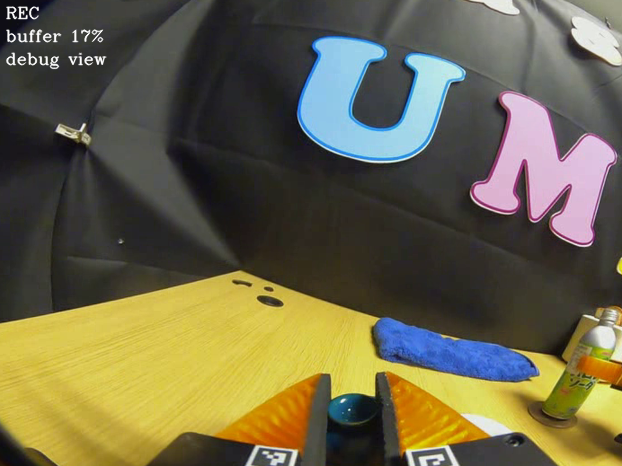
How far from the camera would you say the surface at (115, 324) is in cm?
I'd estimate 26.1 centimeters.
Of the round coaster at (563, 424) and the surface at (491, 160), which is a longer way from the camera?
It's the surface at (491, 160).
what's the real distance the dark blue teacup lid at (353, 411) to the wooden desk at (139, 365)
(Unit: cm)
I'd say 21.6 centimeters.
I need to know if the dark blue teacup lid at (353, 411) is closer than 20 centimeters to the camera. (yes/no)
yes
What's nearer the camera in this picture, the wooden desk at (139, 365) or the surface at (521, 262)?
The wooden desk at (139, 365), it seems.
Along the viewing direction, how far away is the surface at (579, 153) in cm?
The surface at (579, 153) sits about 41.7 centimeters away.
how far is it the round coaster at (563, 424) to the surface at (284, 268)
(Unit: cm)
I'd say 64.1 centimeters.
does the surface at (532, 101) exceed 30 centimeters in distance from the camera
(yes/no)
yes
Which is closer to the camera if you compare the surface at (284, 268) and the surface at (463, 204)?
It's the surface at (463, 204).
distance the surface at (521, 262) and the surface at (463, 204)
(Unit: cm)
Best guess: 19.9 centimeters.
